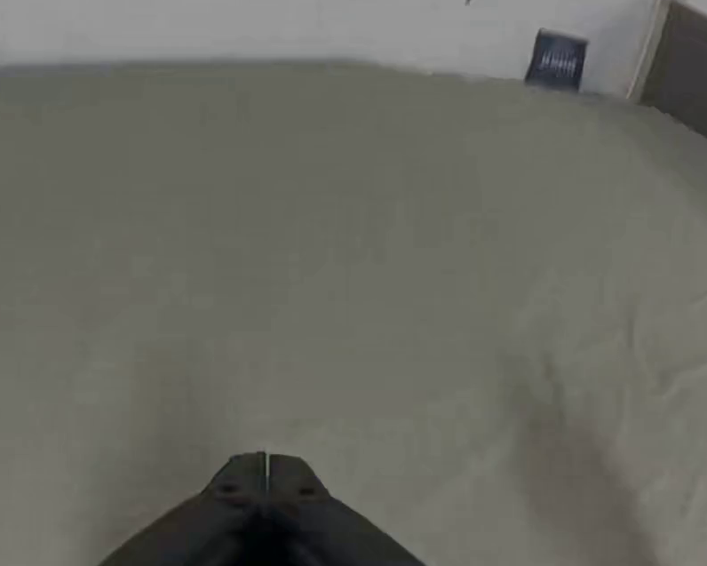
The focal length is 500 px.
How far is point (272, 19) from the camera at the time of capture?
3.275 ft

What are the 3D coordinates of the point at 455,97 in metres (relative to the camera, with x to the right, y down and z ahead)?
(0.218, -0.377, 0.988)

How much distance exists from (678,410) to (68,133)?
0.865m

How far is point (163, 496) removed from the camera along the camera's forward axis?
315 mm

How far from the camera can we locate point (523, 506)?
0.362 metres

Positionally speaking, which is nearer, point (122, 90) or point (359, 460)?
point (359, 460)

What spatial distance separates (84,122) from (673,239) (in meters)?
0.937

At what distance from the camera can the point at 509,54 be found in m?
1.184

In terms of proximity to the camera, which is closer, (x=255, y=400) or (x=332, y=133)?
(x=255, y=400)

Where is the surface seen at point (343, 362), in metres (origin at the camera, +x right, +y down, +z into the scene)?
(-0.008, 0.069, 0.430)

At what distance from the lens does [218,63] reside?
98.2 cm

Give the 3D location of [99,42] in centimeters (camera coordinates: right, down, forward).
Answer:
(-54.6, -53.1, 92.3)

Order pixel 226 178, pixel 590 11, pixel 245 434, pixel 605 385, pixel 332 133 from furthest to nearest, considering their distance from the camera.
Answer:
pixel 590 11 > pixel 332 133 > pixel 226 178 > pixel 605 385 > pixel 245 434

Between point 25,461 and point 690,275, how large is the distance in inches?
32.02

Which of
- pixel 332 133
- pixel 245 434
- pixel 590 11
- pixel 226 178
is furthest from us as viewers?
pixel 590 11

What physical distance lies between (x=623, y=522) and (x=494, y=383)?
17.3cm

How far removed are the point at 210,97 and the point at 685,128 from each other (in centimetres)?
114.3

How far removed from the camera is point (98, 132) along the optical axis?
655mm

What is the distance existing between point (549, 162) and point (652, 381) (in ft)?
1.472

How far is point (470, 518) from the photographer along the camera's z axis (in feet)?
1.144

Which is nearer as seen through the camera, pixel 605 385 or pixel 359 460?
pixel 359 460

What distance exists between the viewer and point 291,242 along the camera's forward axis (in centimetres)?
53.3

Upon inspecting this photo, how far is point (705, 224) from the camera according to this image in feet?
2.463
